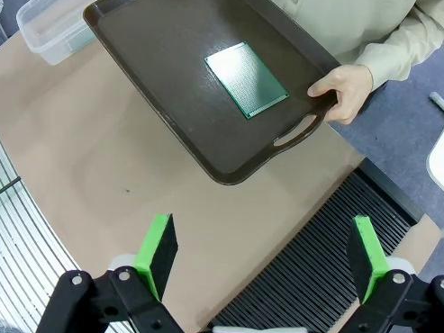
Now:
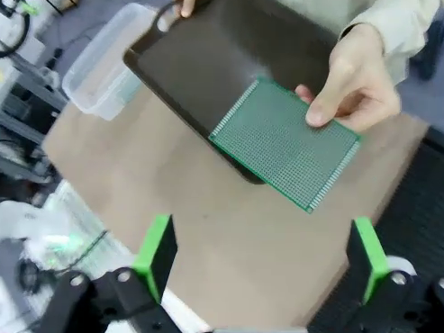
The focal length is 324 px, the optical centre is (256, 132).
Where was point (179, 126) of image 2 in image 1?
[122, 91]
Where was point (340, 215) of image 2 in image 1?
[264, 220]
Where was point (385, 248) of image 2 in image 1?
[301, 261]
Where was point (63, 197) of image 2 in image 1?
out of view
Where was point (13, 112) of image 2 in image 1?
out of view
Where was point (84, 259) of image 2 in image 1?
out of view
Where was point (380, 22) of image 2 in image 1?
[366, 56]
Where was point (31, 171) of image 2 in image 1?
out of view
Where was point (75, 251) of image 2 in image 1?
out of view
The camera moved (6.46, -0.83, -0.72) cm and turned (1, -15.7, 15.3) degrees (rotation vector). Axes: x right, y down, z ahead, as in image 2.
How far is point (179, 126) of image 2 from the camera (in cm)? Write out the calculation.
Same point in image 1: (122, 91)
Lens distortion: too large to triangulate
Depth by eye ≈ 76.9 cm
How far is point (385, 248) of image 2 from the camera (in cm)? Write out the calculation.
Same point in image 1: (301, 261)
Lens distortion: too large to triangulate
Depth by eye ≈ 52.9 cm
